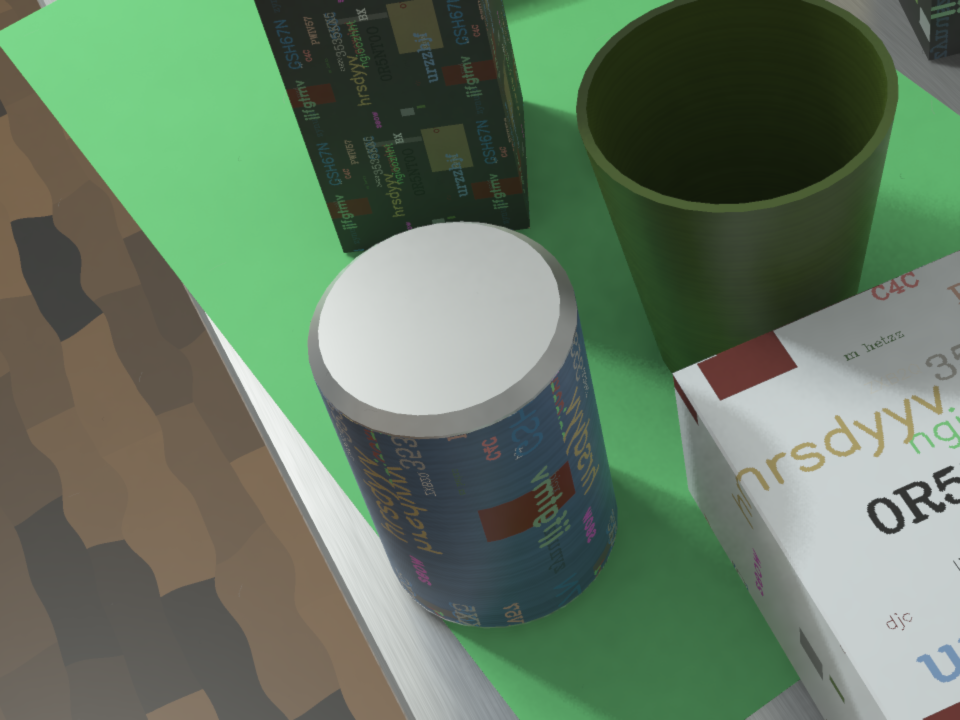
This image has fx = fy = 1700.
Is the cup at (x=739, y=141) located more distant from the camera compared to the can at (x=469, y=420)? Yes.
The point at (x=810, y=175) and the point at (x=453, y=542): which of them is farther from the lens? point at (x=810, y=175)
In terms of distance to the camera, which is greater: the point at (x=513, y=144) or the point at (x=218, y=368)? point at (x=218, y=368)
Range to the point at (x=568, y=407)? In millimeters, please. 456
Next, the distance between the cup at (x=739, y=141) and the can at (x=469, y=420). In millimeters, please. 171
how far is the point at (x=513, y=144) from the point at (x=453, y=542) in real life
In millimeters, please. 171
